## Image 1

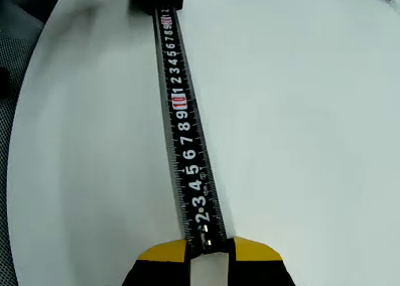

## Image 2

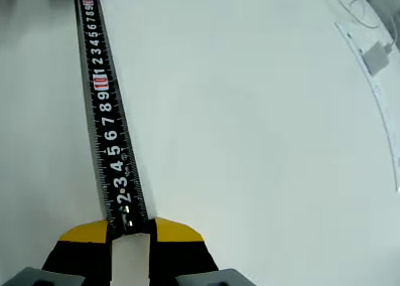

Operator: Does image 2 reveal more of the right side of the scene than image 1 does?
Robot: yes
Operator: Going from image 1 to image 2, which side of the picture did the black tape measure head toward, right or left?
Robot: left
